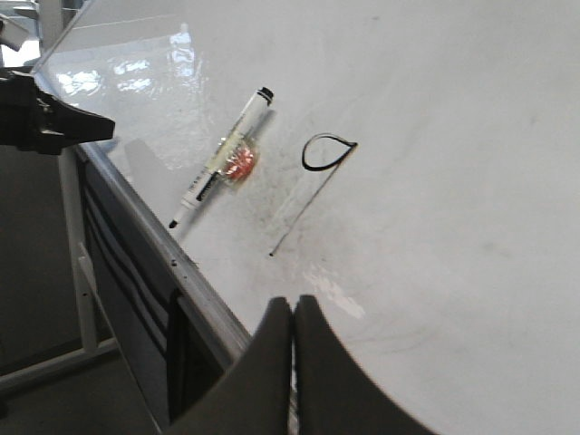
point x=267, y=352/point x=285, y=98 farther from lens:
point x=285, y=98
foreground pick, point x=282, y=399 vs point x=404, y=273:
point x=282, y=399
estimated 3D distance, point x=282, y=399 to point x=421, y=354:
180 mm
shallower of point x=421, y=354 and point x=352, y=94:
point x=421, y=354
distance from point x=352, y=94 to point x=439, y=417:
226 mm
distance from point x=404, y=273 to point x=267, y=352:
184 mm
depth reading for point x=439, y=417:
213 mm
